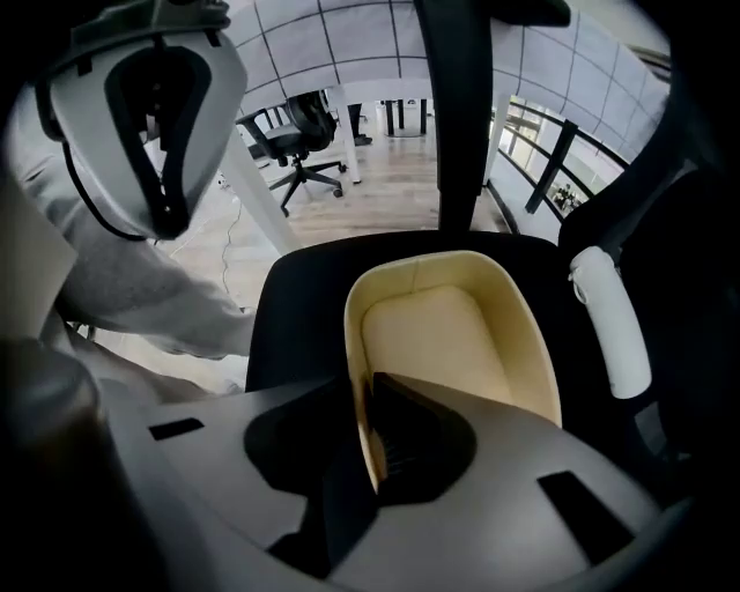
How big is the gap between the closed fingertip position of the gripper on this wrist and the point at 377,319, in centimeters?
4.2

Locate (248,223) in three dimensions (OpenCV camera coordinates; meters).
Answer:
(-0.879, -0.490, 1.136)

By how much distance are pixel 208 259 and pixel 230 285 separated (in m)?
0.450

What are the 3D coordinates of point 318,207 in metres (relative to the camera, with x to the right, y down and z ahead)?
(-0.301, -0.529, 1.063)

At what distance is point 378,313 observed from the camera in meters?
0.132

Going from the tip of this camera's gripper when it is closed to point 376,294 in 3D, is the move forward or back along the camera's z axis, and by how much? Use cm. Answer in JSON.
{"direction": "forward", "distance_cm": 2.6}

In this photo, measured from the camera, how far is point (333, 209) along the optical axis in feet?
3.382

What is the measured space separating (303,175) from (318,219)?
1.550ft

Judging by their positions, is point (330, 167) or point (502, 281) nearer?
point (502, 281)

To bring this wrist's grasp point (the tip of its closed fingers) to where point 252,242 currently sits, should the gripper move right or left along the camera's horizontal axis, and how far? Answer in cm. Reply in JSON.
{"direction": "left", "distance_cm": 72.0}

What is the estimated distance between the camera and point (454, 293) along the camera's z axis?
133mm

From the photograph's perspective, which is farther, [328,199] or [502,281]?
[328,199]

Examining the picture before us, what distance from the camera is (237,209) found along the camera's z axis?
51.24 inches

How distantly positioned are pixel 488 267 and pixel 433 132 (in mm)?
2671

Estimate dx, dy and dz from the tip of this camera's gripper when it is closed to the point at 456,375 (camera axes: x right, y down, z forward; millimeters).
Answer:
(76, 12, 10)

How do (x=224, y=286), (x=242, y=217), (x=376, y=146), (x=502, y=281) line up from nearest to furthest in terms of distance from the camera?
(x=502, y=281)
(x=224, y=286)
(x=242, y=217)
(x=376, y=146)

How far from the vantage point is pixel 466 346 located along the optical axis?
12.3cm

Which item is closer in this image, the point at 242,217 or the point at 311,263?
the point at 311,263

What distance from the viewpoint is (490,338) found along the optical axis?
0.405 ft

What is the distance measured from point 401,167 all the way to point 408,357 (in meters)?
1.536

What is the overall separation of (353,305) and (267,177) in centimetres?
211.5

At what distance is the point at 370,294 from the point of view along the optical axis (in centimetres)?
13.3

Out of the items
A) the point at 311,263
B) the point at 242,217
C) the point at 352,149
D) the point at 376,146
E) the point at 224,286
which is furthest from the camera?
the point at 376,146

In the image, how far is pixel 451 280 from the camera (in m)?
0.131

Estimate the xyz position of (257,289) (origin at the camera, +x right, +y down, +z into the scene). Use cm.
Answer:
(-54.2, 0.5, 80.4)

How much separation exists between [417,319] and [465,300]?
0.044 m

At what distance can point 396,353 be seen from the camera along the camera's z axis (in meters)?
0.124
